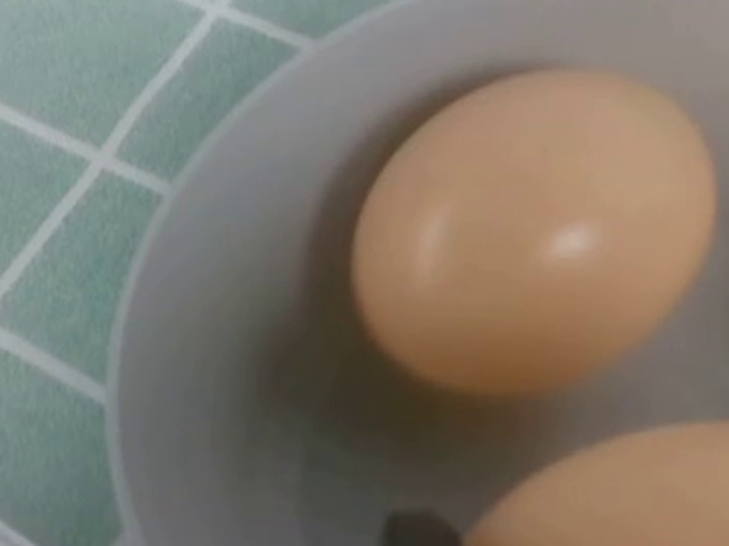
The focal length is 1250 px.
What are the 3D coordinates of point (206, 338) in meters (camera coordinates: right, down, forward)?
(-0.021, 0.009, 0.165)

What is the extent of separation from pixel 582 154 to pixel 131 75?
85 mm

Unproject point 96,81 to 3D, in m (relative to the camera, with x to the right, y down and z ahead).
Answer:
(-0.046, -0.033, 0.214)

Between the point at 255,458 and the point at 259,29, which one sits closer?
the point at 255,458

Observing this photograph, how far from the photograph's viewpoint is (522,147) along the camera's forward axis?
0.545 feet

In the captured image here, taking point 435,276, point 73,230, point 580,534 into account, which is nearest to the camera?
point 580,534

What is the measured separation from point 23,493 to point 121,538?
1.7 centimetres

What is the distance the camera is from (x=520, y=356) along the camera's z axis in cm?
16.3

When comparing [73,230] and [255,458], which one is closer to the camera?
[255,458]

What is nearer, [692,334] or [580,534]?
[580,534]

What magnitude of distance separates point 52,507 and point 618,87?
9.7 cm

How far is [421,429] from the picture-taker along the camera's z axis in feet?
0.586

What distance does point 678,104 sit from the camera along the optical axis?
0.590 feet

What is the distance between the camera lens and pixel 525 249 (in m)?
0.162

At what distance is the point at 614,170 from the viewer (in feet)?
0.538

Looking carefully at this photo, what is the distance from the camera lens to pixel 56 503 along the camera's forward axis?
17.5 cm

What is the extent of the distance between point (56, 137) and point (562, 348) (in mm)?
95

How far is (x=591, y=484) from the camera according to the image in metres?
0.106

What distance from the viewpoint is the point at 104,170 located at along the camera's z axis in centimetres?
20.4

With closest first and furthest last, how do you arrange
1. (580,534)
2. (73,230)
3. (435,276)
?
(580,534)
(435,276)
(73,230)

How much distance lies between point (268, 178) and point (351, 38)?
22mm

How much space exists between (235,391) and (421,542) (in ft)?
0.211

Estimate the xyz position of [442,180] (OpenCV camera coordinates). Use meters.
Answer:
(0.010, -0.012, 0.167)
